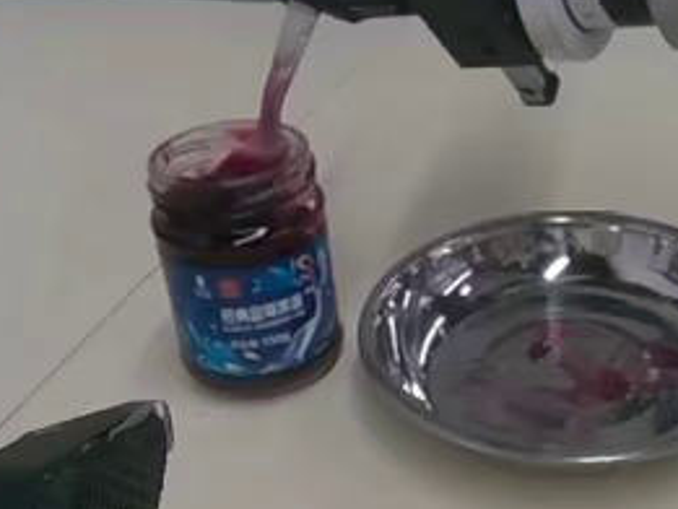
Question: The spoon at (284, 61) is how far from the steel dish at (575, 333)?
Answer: 136mm

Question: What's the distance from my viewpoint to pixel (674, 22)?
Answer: 273mm

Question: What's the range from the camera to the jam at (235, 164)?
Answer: 321mm

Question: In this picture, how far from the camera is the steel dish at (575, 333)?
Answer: 353mm

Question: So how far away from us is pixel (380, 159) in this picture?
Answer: 486mm

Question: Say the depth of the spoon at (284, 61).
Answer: 357mm

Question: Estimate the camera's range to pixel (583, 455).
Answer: 278mm

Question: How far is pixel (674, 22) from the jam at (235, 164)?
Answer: 135mm

